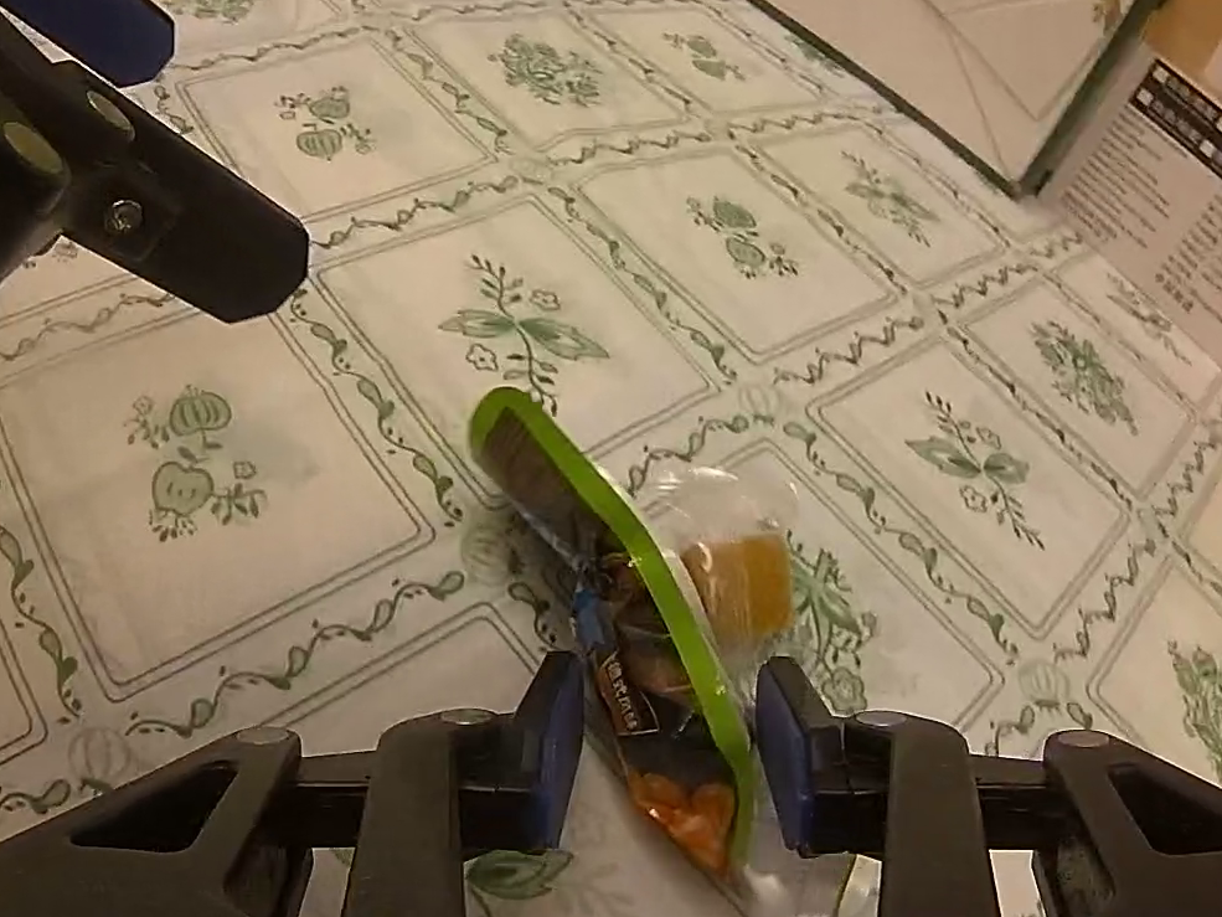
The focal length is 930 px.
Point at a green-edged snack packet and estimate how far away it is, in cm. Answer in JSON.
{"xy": [674, 726], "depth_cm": 14.1}
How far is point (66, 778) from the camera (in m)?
0.12
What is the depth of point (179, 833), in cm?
7.4
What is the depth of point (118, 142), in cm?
7.9
